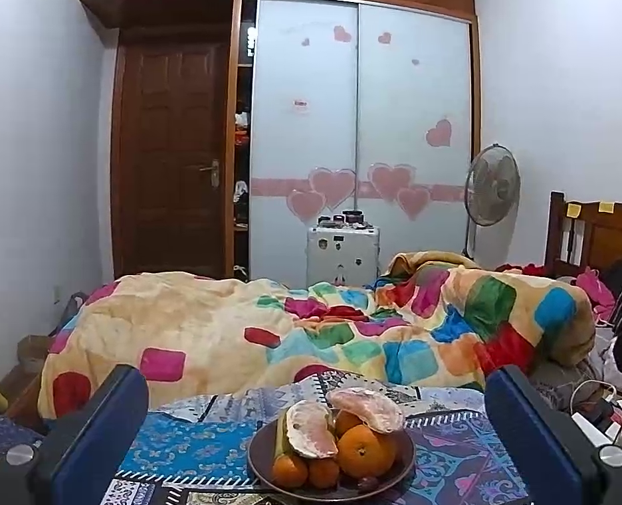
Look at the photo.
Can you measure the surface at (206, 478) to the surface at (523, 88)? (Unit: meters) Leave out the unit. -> 2.252
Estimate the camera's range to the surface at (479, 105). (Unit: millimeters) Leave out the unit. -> 2331
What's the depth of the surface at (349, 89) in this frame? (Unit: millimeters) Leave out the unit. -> 2242
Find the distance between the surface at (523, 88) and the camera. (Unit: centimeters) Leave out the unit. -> 186.8
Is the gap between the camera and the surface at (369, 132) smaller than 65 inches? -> nope
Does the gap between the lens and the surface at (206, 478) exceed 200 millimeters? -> yep
